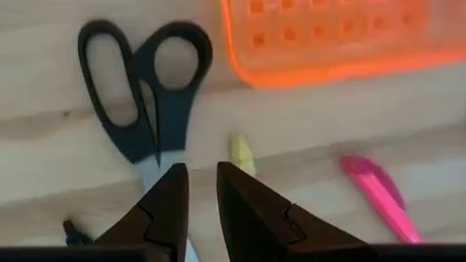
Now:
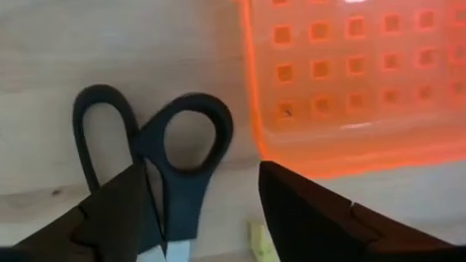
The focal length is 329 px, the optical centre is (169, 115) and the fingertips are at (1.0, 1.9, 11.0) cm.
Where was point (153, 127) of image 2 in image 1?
[144, 52]
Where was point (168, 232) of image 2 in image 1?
[161, 144]
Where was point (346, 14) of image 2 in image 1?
out of view
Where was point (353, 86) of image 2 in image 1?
[315, 17]
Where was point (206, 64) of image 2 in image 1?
out of view
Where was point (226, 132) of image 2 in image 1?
[207, 56]
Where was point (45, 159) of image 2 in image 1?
[56, 85]
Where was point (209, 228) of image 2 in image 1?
[195, 139]
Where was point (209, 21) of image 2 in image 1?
out of view
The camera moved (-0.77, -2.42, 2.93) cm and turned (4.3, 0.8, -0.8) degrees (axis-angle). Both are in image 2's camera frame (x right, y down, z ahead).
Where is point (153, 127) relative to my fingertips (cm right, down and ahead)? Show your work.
Match in image 1: (144, 52)
Lens distortion: small
With the camera's turn undone = (144, 52) rotated by (-4.3, -0.8, 0.8) degrees = (140, 77)
Parallax in y = 77 - 127 = -50 px
Pixels from centre = 77 - 115 = -38 px
Depth = (focal length * move down - pixels from centre * move ahead) / parallax = (329 * (-2.42) - (-38) * 2.93) / (-50) = (-796.18 - (-111.34)) / (-50) = -684.84 / (-50) = 13.7 cm
Right of the camera = (x - centre x) * depth / focal length = (153 - 169) * 13.7 / 329 = -0.7 cm
Down from the camera = (y - centre y) * depth / focal length = (127 - 115) * 13.7 / 329 = 0.5 cm
From the fingertips = (right, down, depth) - fingertips = (-0.7, 0.5, 13.7) - (1.0, 1.9, 11.0) = (-1.7, -1.4, 2.7) cm
Is that point where the fingertips would close? no
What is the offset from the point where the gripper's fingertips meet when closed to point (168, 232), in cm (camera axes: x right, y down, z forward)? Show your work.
Match in image 1: (161, 144)
Lens distortion: small
With the camera's turn undone = (161, 144) rotated by (-4.3, -0.8, 0.8) degrees = (156, 169)
Parallax in y = 169 - 232 = -63 px
Pixels from centre = 169 - 115 = 54 px
Depth = (focal length * move down - pixels from centre * move ahead) / parallax = (329 * (-2.42) - 54 * 2.93) / (-63) = (-796.18 - 158.22) / (-63) = -954.4 / (-63) = 15.1 cm
Right of the camera = (x - centre x) * depth / focal length = (168 - 169) * 15.1 / 329 = 0.0 cm
Down from the camera = (y - centre y) * depth / focal length = (232 - 115) * 15.1 / 329 = 5.4 cm
From the fingertips = (right, down, depth) - fingertips = (0.0, 5.4, 15.1) - (1.0, 1.9, 11.0) = (-1.0, 3.5, 4.1) cm
Is that point where the fingertips would close? no
